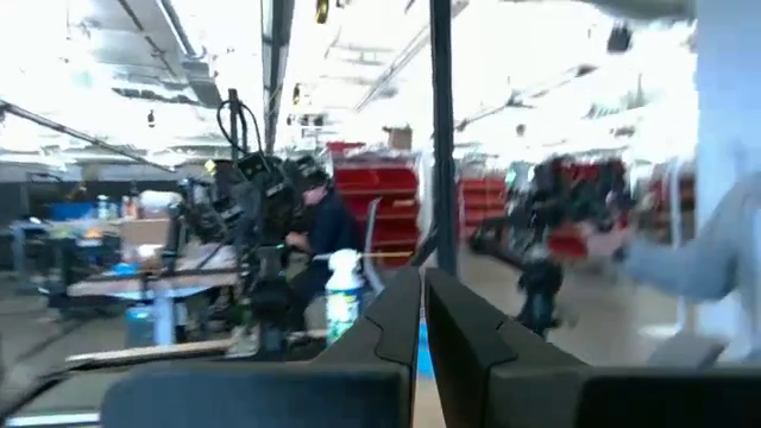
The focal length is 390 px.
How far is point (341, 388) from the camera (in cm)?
3.5
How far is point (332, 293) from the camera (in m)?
0.69
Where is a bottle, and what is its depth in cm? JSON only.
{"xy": [345, 287], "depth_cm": 67.8}
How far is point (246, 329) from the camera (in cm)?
80.2
